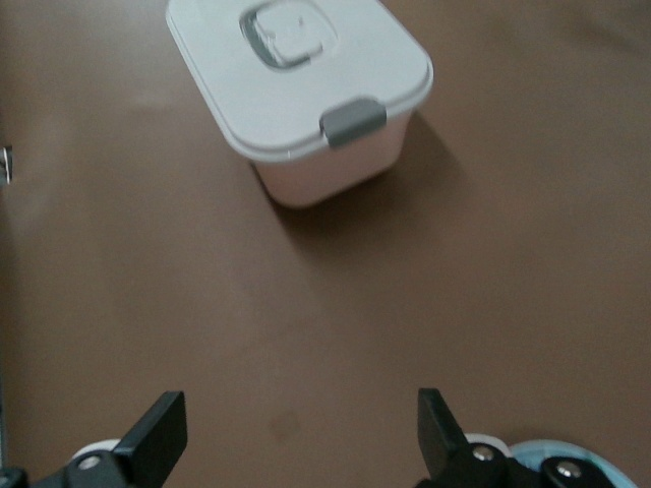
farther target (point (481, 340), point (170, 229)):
Point (170, 229).
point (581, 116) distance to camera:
0.556m.
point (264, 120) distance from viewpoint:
0.391m.
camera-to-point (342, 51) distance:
0.424m.
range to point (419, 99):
0.401m.
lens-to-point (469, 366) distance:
0.425m.
